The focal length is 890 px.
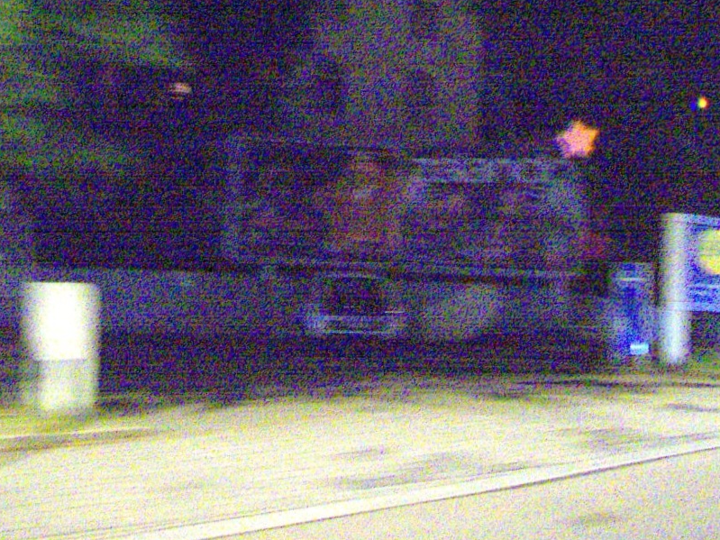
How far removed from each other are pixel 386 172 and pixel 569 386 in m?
10.4

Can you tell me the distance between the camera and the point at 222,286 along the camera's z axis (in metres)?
20.5

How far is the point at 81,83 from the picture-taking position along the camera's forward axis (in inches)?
669

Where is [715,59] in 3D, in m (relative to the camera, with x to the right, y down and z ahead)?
(6.06, -3.53, 17.04)

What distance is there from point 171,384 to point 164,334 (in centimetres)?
818

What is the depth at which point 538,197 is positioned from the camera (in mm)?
20445

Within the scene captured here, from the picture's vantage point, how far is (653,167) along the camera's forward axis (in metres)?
17.6

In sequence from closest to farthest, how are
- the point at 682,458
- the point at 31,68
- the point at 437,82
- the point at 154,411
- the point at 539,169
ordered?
the point at 31,68, the point at 682,458, the point at 154,411, the point at 539,169, the point at 437,82

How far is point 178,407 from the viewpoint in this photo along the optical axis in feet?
27.6

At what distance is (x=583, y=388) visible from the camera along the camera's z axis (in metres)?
11.0

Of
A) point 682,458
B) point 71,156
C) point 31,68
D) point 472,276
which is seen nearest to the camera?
point 31,68

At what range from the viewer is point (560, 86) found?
16.8 metres

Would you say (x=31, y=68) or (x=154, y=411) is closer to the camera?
(x=31, y=68)

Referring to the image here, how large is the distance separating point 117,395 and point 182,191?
42.8 ft

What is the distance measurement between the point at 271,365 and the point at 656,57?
9149 millimetres

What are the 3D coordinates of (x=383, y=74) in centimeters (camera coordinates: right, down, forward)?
(66, -590, 2845)

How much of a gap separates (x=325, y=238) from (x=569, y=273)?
5.71m

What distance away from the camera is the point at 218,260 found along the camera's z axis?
2062 centimetres

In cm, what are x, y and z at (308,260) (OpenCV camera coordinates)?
(-126, -20, 2131)

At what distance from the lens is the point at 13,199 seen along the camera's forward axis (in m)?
23.9

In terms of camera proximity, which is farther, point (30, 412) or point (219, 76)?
point (219, 76)

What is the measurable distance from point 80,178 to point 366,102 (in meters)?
10.4
